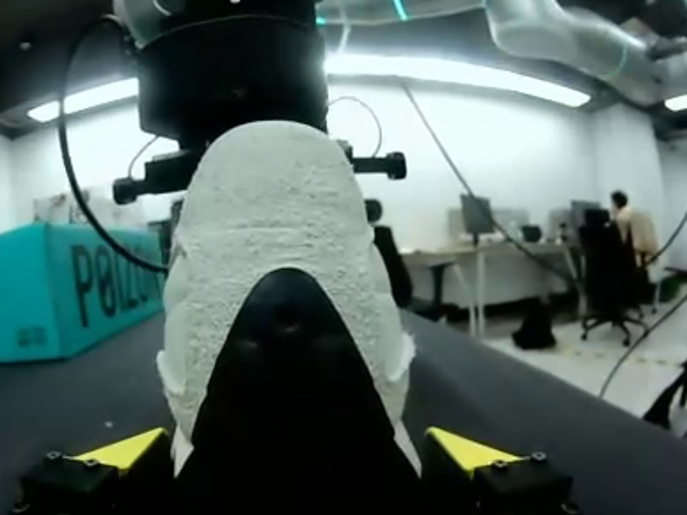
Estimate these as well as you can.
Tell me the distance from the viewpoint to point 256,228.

Roughly 8.8 cm.

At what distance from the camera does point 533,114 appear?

About 389.4 cm from the camera.

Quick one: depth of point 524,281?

It's about 384.4 cm away.

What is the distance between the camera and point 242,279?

It's about 8.5 cm away.

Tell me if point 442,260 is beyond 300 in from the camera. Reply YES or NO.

NO

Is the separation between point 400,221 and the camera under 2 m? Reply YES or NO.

NO

